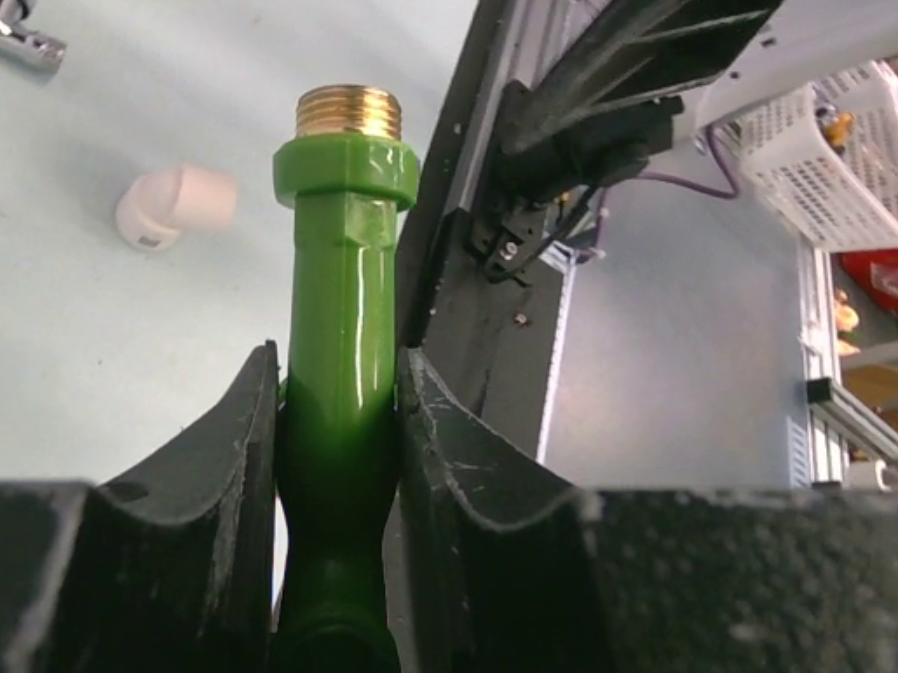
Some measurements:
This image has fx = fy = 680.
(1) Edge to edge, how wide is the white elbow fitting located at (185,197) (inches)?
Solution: I'd say 1.3 inches.
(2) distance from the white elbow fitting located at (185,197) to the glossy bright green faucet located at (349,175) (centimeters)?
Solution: roughly 25.0 centimeters
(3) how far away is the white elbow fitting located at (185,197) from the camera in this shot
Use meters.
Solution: 0.353 meters or so.
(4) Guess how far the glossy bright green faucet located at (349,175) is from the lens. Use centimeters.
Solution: Depth: 12.0 centimeters.
